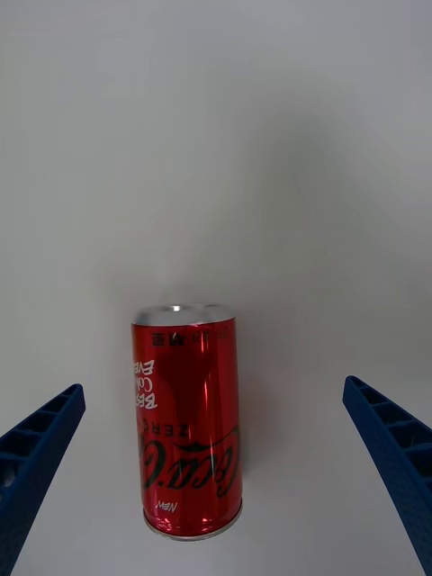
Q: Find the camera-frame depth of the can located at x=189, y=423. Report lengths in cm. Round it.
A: around 16 centimeters
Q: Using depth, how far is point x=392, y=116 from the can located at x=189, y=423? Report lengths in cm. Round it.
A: around 17 centimeters
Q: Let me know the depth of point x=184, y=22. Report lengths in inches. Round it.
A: around 8 inches
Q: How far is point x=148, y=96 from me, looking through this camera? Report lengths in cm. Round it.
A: around 21 centimeters
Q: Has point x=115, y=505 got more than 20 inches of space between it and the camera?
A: no
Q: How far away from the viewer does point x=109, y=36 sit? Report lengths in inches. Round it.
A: around 9 inches
